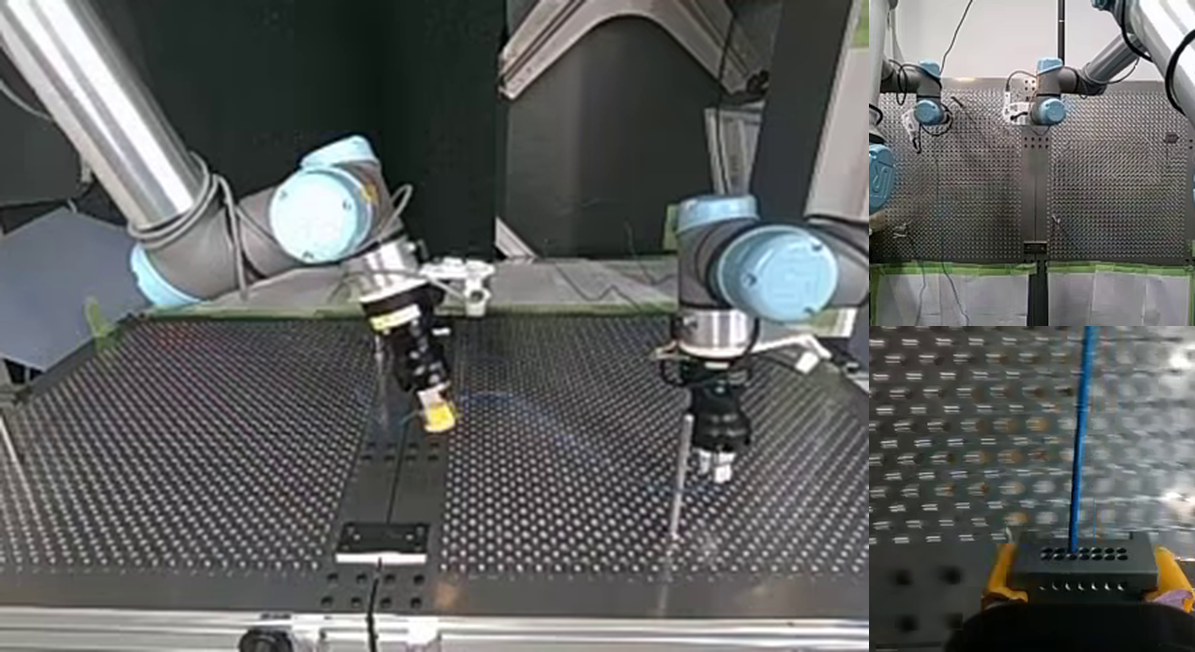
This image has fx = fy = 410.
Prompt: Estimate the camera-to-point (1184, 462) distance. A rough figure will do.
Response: 26 cm.

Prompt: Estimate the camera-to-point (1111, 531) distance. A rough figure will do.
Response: 26 cm.

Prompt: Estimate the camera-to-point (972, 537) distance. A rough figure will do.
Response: 26 cm.

